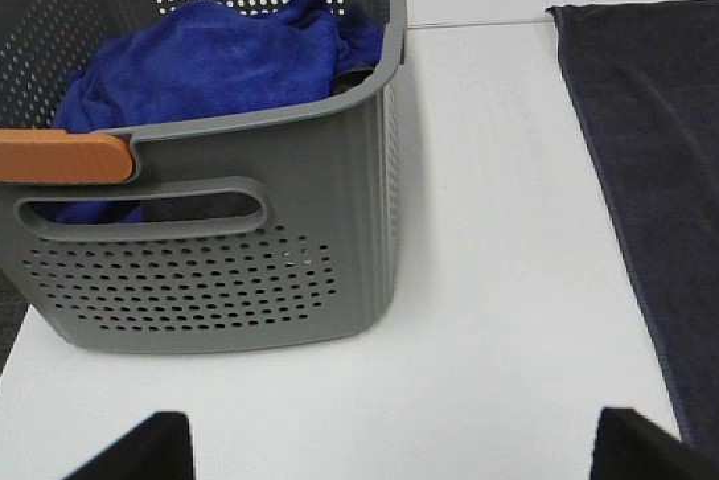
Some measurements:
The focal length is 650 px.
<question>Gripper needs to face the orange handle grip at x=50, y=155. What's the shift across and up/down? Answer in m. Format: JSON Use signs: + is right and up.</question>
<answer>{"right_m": -0.144, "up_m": 0.024}</answer>
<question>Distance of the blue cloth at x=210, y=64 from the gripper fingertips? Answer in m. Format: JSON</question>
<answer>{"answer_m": 0.416}</answer>
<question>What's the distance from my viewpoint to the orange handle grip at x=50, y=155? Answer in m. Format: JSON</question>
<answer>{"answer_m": 0.283}</answer>
